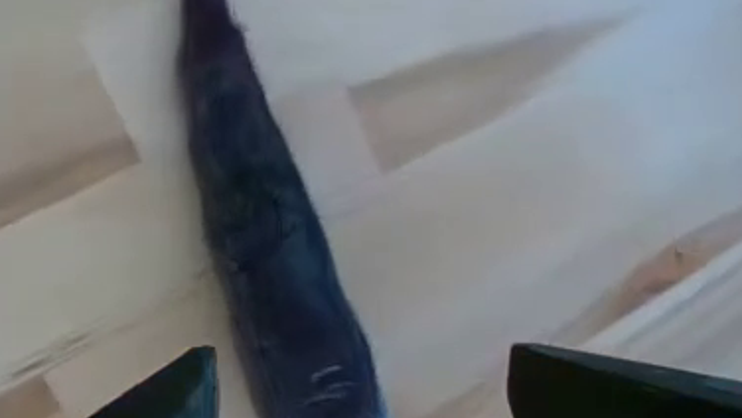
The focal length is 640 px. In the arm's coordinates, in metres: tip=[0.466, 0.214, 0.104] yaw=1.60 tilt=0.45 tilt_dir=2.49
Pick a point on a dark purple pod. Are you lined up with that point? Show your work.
Dark purple pod: at (267, 241)
Going straight down, the gripper lands at: (271, 322)
Error right in the picture ≈ 0.000 m
Error up in the picture ≈ 0.023 m
Picture right, in the arm's axes = (cos(yaw), sin(yaw)) = (cos(1.60), sin(1.60)) = (-0.029, 1.000)
Picture up, in the arm's axes = (-sin(yaw), cos(yaw)) = (-1.000, -0.029)
Move = error right * picture right + error up * picture up = 0.000 * (-0.029, 1.000) + 0.023 * (-1.000, -0.029) = (-0.023, -0.001) m
Goal = tip + move = (0.466, 0.214) + (-0.023, -0.001) = (0.443, 0.213) m
Length of the move = sqrt((-0.023)^2 + (-0.001)^2) = 0.023 m
Lined up (within 0.02 m)? 0.023 >= 0.02, so no
